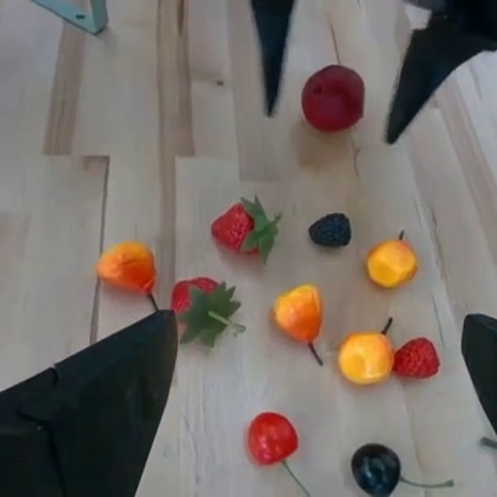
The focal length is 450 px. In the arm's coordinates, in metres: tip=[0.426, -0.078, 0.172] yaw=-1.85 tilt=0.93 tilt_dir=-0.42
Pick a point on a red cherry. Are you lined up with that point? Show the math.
Red cherry: at (271, 438)
Going straight down, the gripper lands at: (253, 436)
Gap right in the picture ≈ 0.009 m
Gap up in the picture ≈ -0.001 m
Picture right, in the arm's axes = (cos(yaw), sin(yaw)) = (cos(-1.85), sin(-1.85)) = (-0.276, -0.961)
Picture up, in the arm's axes = (-sin(yaw), cos(yaw)) = (0.961, -0.276)
Move = gap right * picture right + gap up * picture up = 0.009 * (-0.276, -0.961) + (-0.001) * (0.961, -0.276) = (-0.003, -0.008) m
Goal = tip + move = (0.426, -0.078) + (-0.003, -0.008) = (0.423, -0.086) m
Length of the move = sqrt((-0.003)^2 + (-0.008)^2) = 0.009 m
Lined up (within 0.02 m)? 0.009 < 0.02, so yes
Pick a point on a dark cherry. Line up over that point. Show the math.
Dark cherry: at (373, 467)
Going straight down, the gripper lands at: (253, 436)
Gap right in the picture ≈ 0.061 m
Gap up in the picture ≈ -0.014 m
Picture right, in the arm's axes = (cos(yaw), sin(yaw)) = (cos(-1.85), sin(-1.85)) = (-0.276, -0.961)
Picture up, in the arm's axes = (-sin(yaw), cos(yaw)) = (0.961, -0.276)
Move = gap right * picture right + gap up * picture up = 0.061 * (-0.276, -0.961) + (-0.014) * (0.961, -0.276) = (-0.030, -0.055) m
Goal = tip + move = (0.426, -0.078) + (-0.030, -0.055) = (0.396, -0.133) m
Length of the move = sqrt((-0.030)^2 + (-0.055)^2) = 0.063 m
Lined up to begin with (within 0.02 m)? 0.063 >= 0.02, so no
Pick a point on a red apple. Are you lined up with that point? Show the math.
Red apple: at (332, 95)
Going straight down, the gripper lands at: (253, 436)
Gap right in the picture ≈ 0.043 m
Gap up in the picture ≈ 0.217 m
Picture right, in the arm's axes = (cos(yaw), sin(yaw)) = (cos(-1.85), sin(-1.85)) = (-0.276, -0.961)
Picture up, in the arm's axes = (-sin(yaw), cos(yaw)) = (0.961, -0.276)
Move = gap right * picture right + gap up * picture up = 0.043 * (-0.276, -0.961) + 0.217 * (0.961, -0.276) = (0.197, -0.101) m
Goal = tip + move = (0.426, -0.078) + (0.197, -0.101) = (0.623, -0.179) m
Length of the move = sqrt(0.197^2 + (-0.101)^2) = 0.221 m
Lined up (within 0.02 m)? 0.221 >= 0.02, so no
